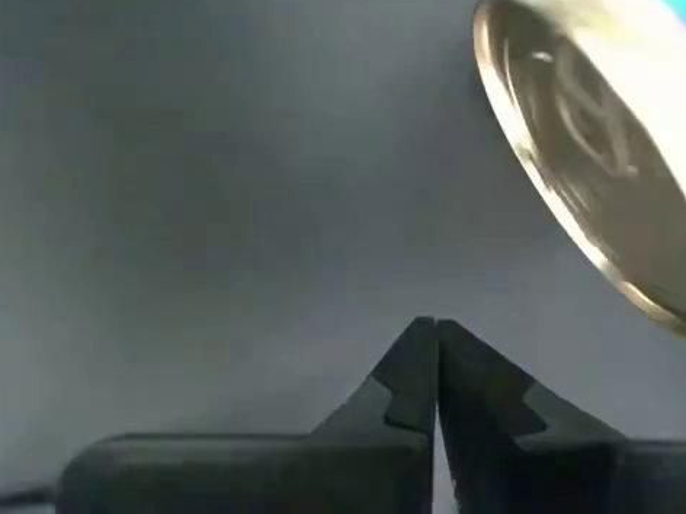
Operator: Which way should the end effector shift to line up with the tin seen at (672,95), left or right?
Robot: From what I can see, right.
